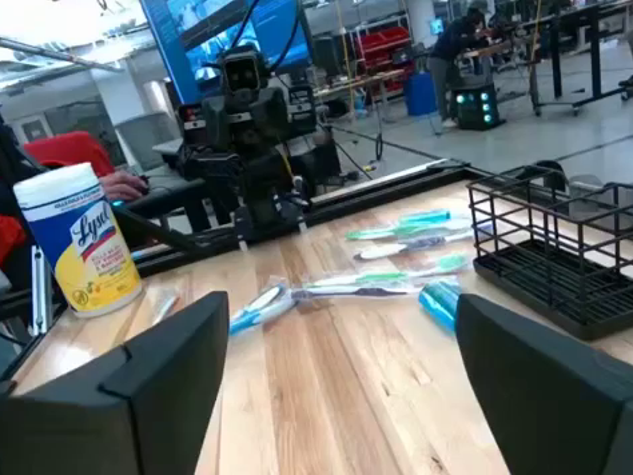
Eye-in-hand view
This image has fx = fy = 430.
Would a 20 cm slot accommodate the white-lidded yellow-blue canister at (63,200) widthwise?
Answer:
Yes
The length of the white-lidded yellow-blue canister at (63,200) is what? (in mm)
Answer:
214 mm
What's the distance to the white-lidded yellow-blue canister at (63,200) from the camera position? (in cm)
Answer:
58.6 cm
